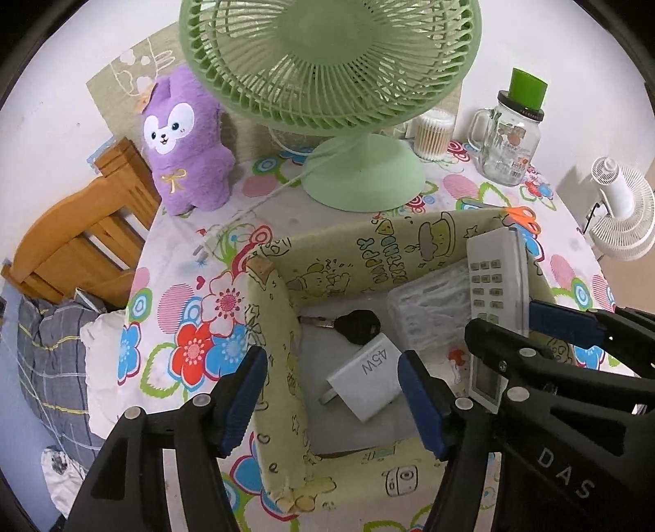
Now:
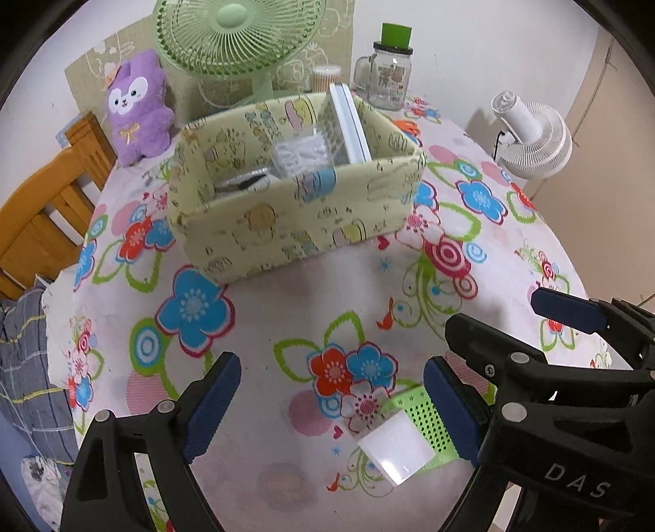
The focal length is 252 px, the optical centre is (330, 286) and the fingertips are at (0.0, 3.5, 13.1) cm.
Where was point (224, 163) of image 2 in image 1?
[316, 293]
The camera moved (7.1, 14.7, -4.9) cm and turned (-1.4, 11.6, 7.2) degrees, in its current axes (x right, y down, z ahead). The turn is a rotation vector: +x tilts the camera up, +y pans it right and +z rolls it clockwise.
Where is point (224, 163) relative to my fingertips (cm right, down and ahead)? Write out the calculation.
Match in image 1: (316, 293)
Lens distortion: too large to triangulate
Estimated depth ≈ 24.8 cm
Right of the camera ≈ -12.2 cm
Down from the camera ≈ -14.2 cm
Offset = (right, down, depth) - fingertips = (-12.2, -14.2, 24.8) - (0.0, 3.5, 13.1) = (-12.2, -17.7, 11.7) cm
Between the fingers? no
